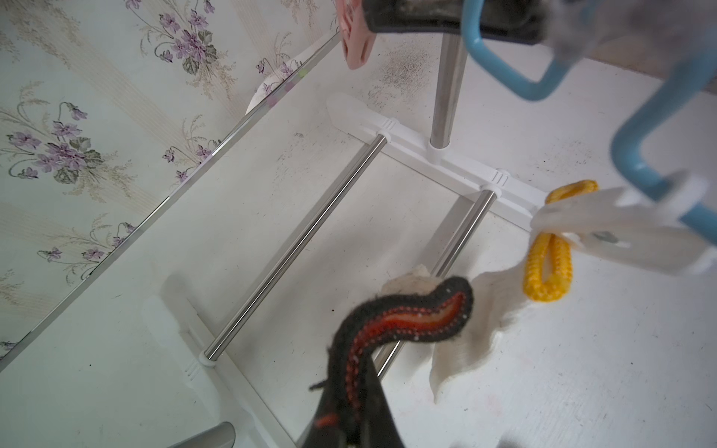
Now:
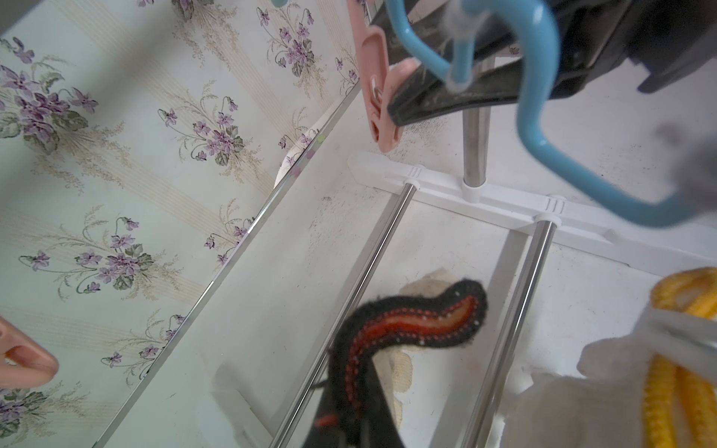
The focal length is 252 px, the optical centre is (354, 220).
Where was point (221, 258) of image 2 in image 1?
[180, 174]
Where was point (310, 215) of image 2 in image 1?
[280, 149]
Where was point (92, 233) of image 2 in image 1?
[29, 112]
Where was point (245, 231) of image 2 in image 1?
[210, 152]
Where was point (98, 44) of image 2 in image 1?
out of view
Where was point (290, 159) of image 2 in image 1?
[267, 87]
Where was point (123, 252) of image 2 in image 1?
[67, 143]
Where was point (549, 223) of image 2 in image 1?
[491, 193]
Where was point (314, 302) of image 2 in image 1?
[271, 230]
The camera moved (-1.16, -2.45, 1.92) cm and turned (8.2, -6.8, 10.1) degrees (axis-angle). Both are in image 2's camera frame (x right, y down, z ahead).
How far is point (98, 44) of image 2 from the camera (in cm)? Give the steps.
In image 1: out of view, so can't triangulate
Estimated depth: about 29.7 cm
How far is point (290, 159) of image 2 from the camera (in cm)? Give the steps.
In image 1: (267, 87)
Lens distortion: small, but non-square pixels can throw off triangulation
Estimated depth: about 53.9 cm
